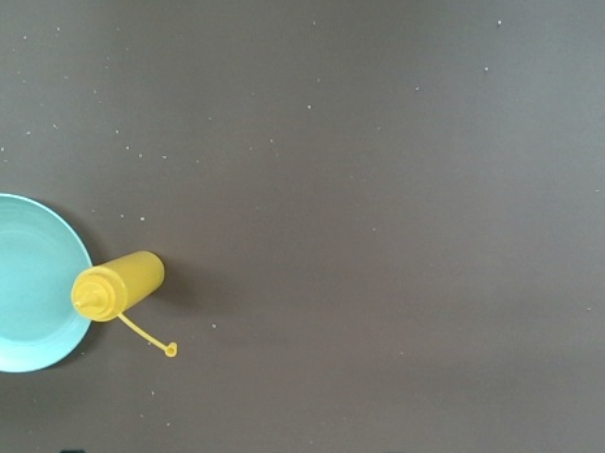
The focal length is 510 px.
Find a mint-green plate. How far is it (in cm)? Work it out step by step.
Pixel: (1, 260)
Edges: (1, 370), (5, 194)
Size in the image = √((5 - 1)² + (370 - 194)²) = 176 px
Real size ≈ 19.6 cm
Distance = focal length · real size / size in the image = 510 · 19.6 / 176 = 56.8 cm
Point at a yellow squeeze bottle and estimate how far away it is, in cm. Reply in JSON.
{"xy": [106, 289], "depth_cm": 41.2}
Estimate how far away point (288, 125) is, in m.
0.533
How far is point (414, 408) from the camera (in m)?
0.586
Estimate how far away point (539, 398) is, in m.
0.580
